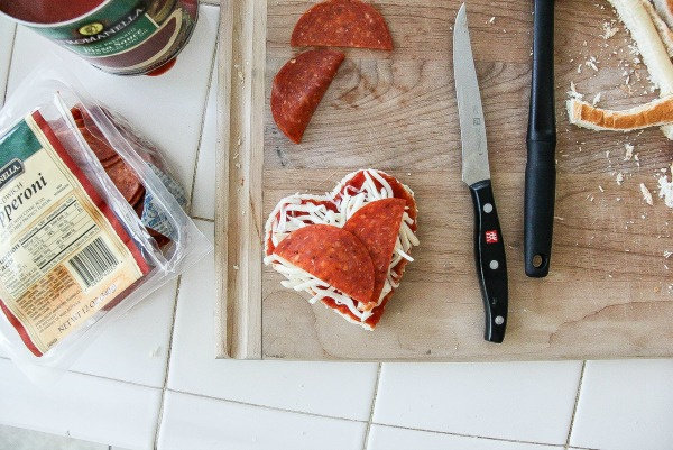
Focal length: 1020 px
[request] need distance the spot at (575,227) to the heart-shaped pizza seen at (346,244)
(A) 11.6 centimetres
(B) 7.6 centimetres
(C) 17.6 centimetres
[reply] (C) 17.6 centimetres
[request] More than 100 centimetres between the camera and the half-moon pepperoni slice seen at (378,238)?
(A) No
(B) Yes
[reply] (A) No
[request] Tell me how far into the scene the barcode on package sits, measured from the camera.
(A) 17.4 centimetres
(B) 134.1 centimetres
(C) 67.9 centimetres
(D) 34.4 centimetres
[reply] (C) 67.9 centimetres
